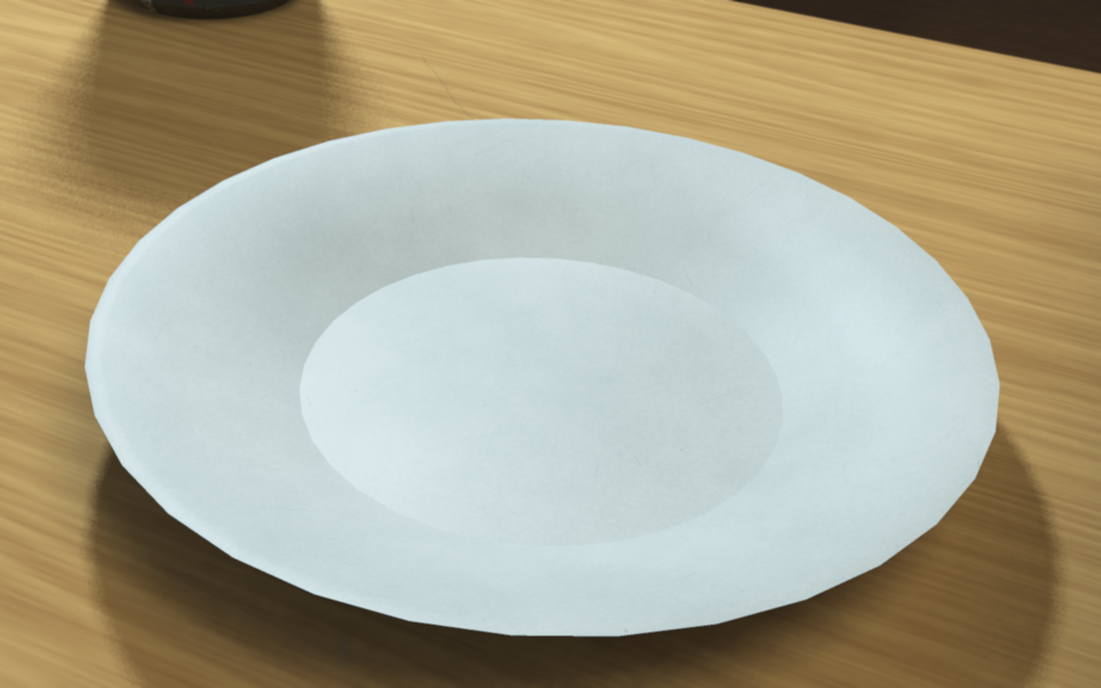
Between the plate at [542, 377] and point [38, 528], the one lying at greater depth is the plate at [542, 377].
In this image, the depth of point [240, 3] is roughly 41.2 centimetres.
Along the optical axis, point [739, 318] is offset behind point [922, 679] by 7.4 centimetres.
